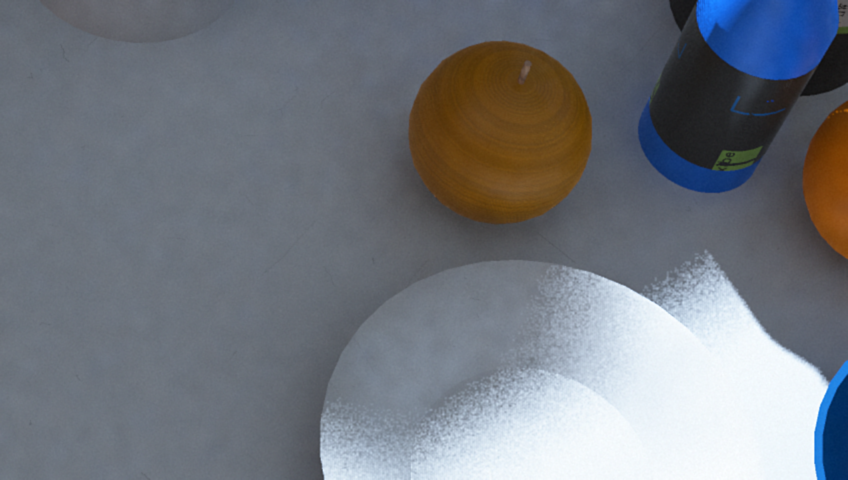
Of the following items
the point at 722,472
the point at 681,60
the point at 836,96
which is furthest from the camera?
the point at 836,96

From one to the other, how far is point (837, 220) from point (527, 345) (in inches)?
4.89

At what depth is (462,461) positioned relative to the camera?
2.166 ft

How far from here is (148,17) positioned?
0.72 m

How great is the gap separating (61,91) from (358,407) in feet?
0.55

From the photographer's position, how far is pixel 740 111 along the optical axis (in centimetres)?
70.6

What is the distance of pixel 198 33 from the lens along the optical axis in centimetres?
74.1

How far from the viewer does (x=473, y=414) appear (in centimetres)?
67.1

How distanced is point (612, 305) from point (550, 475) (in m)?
0.07

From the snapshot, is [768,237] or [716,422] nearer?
[716,422]

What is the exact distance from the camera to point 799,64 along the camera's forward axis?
0.69 m

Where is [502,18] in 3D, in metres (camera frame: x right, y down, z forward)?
(0.031, -0.087, 0.775)

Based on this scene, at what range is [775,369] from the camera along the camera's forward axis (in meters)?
0.71

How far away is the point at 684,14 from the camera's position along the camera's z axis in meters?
0.79

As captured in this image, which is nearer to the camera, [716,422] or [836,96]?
[716,422]

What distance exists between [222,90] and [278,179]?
0.04m

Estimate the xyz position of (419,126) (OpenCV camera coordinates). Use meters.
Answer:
(-0.002, -0.040, 0.691)

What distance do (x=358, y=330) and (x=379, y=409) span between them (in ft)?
0.09

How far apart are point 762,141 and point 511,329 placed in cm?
12.3

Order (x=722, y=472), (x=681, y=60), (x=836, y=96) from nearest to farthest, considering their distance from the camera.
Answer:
(x=722, y=472)
(x=681, y=60)
(x=836, y=96)

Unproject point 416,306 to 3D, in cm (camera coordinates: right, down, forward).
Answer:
(-0.3, 2.3, 67.2)

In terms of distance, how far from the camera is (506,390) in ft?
2.23

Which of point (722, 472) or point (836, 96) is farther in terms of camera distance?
point (836, 96)
